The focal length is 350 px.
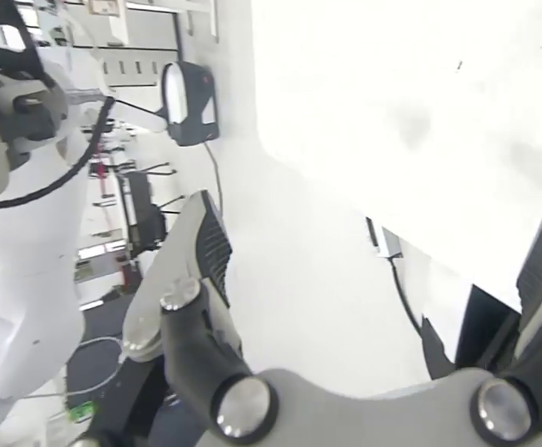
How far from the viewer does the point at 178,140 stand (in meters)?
3.057

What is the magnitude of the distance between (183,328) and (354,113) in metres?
0.396

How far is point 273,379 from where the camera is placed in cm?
7.2

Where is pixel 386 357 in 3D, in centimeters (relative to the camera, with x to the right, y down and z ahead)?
(58.9, 66.8, 174.8)

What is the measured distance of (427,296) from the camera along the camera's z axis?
855 millimetres

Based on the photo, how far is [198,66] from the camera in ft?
9.647

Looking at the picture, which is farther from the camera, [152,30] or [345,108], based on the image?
[152,30]

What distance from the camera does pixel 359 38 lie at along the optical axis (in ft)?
1.234

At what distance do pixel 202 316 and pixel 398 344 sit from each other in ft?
5.717

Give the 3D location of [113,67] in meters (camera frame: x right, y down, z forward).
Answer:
(-1.303, -1.396, 3.376)

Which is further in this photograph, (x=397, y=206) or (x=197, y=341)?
(x=397, y=206)

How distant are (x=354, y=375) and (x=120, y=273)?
4480mm

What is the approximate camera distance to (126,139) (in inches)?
227.46

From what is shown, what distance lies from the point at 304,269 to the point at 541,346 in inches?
92.67

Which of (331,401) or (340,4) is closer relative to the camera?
(331,401)

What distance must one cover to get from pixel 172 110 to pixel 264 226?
3.966 ft

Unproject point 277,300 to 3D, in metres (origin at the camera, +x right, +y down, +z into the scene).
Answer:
(0.099, 0.597, 2.998)

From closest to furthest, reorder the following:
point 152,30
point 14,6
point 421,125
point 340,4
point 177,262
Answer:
point 177,262 → point 14,6 → point 421,125 → point 340,4 → point 152,30

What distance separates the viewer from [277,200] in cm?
249.0

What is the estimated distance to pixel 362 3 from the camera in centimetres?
35.5

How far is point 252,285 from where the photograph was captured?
348.6 cm

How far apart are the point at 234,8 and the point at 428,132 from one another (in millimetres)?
2384

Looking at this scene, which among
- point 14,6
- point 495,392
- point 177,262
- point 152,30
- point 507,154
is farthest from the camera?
point 152,30
